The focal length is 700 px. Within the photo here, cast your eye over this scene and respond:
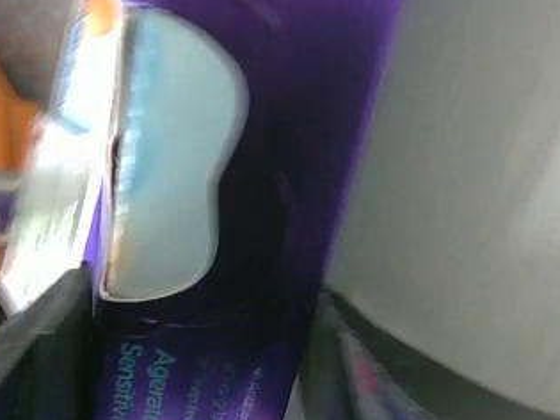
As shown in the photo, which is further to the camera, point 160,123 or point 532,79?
point 532,79

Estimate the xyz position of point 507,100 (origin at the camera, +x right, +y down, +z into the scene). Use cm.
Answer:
(4.1, -2.0, 13.0)

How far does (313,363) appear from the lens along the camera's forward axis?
0.12m

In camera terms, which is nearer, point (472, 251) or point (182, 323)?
point (182, 323)

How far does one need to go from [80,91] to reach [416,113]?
0.08 meters

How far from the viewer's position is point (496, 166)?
13.2cm

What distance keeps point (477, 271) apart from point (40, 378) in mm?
82

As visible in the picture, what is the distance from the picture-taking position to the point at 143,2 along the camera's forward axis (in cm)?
9.6

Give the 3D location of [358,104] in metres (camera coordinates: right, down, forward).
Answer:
(0.012, -0.016, 0.108)

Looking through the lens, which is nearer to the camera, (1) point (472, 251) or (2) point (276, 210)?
(2) point (276, 210)

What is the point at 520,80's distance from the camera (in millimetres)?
129

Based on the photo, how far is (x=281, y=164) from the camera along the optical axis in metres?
0.11

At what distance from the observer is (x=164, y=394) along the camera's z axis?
4.68 inches

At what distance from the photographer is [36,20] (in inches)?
17.74

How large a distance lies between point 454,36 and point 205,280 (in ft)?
0.23

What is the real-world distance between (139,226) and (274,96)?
2.9 cm

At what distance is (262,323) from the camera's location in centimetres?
11.9

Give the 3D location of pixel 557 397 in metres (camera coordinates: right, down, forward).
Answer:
(0.046, 0.032, 0.124)

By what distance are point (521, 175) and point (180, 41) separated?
2.63 inches

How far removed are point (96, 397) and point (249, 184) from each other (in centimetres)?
4.6

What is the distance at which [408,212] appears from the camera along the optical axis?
0.15 metres
